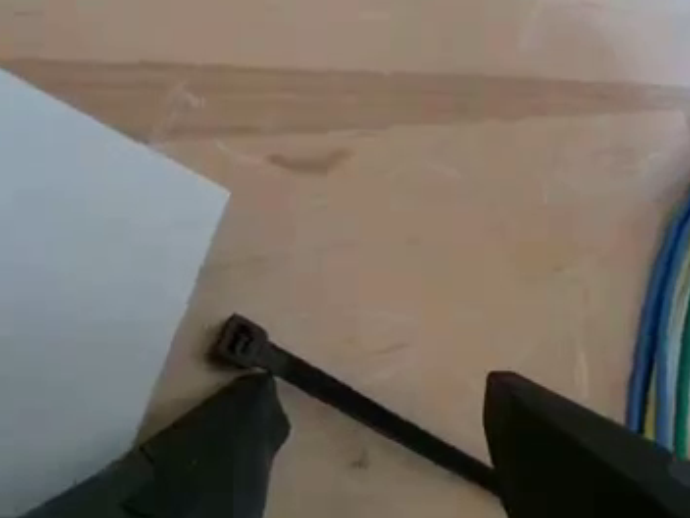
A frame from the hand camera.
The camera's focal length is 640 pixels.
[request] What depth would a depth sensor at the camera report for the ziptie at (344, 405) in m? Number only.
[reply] 0.112
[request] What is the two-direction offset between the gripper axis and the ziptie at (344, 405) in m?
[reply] 0.003 to the left and 0.003 down
